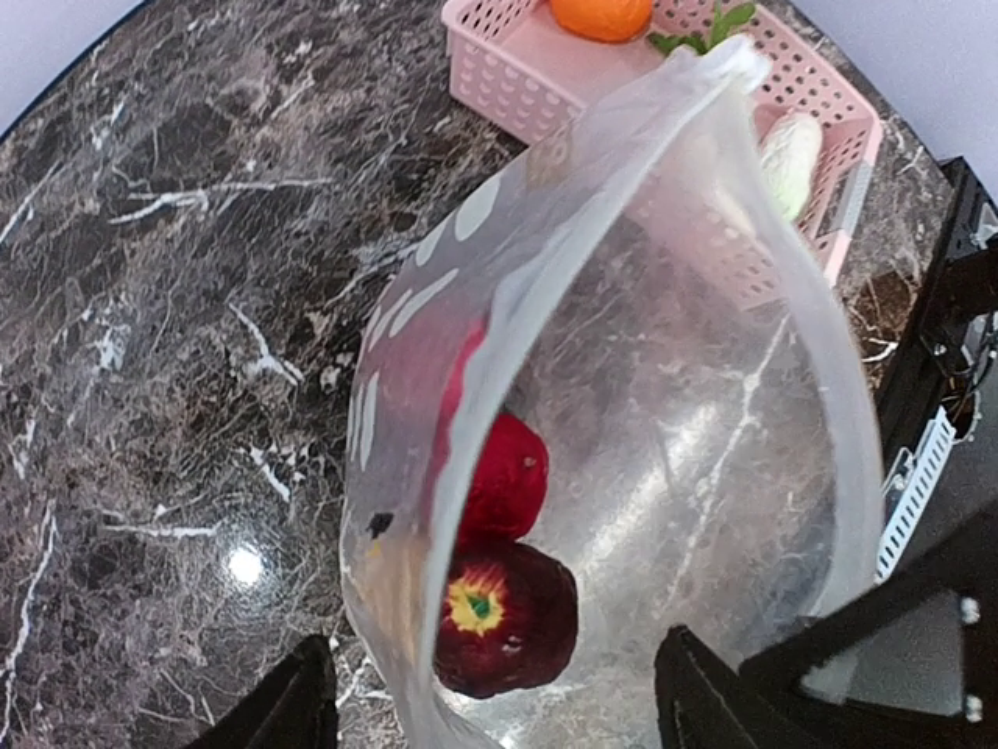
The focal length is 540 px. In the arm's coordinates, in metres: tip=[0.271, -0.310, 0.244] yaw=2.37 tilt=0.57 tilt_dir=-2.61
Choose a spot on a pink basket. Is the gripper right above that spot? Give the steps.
Pink basket: at (524, 74)
Where the gripper would land: (453, 562)
Gap right in the image ~ 0.048 m
Gap up in the image ~ 0.253 m
Image right, in the arm's axes = (cos(yaw), sin(yaw)) = (cos(2.37), sin(2.37)) = (-0.717, 0.697)
Image up, in the arm's axes = (-sin(yaw), cos(yaw)) = (-0.697, -0.717)
Move = gap right * image right + gap up * image up = 0.048 * (-0.717, 0.697) + 0.253 * (-0.697, -0.717) = (-0.211, -0.148) m
New position = tip + move = (0.271, -0.310) + (-0.211, -0.148) = (0.060, -0.458) m
Distance to move = sqrt((-0.211)**2 + (-0.148)**2) = 0.258 m
Lined up (within 0.02 m)? 0.258 >= 0.02, so no
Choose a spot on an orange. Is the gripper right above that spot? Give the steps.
Orange: at (594, 19)
Where the gripper would land: (453, 562)
Gap right in the image ~ 0.117 m
Gap up in the image ~ 0.353 m
Image right, in the arm's axes = (cos(yaw), sin(yaw)) = (cos(2.37), sin(2.37)) = (-0.717, 0.697)
Image up, in the arm's axes = (-sin(yaw), cos(yaw)) = (-0.697, -0.717)
Move = gap right * image right + gap up * image up = 0.117 * (-0.717, 0.697) + 0.353 * (-0.697, -0.717) = (-0.330, -0.172) m
New position = tip + move = (0.271, -0.310) + (-0.330, -0.172) = (-0.059, -0.482) m
Distance to move = sqrt((-0.330)**2 + (-0.172)**2) = 0.372 m
Lined up (within 0.02 m)? 0.372 >= 0.02, so no
